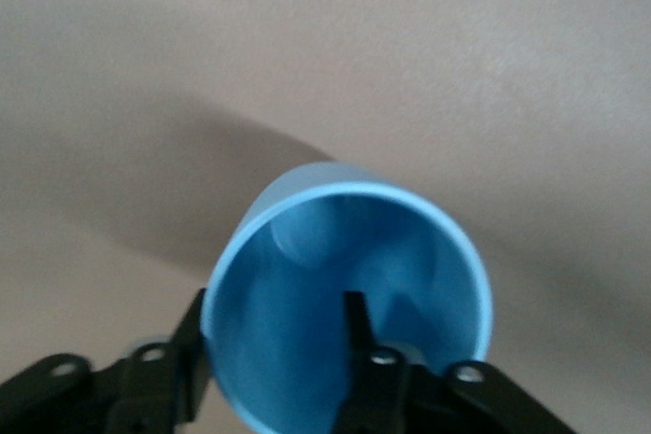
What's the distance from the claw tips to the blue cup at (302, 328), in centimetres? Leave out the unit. 2.1
